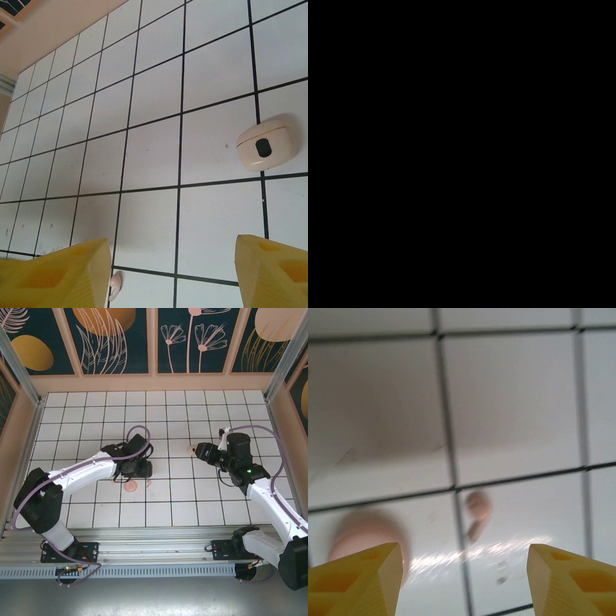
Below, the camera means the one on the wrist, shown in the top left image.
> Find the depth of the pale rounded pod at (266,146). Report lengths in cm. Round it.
23 centimetres.
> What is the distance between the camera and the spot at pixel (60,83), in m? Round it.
0.60 metres.
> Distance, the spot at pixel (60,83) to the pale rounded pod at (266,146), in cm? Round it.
51 centimetres.
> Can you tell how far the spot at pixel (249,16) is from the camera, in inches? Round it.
13 inches.
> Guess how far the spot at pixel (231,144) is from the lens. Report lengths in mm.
282 millimetres.
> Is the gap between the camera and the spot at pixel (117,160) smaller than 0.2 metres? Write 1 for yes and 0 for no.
0
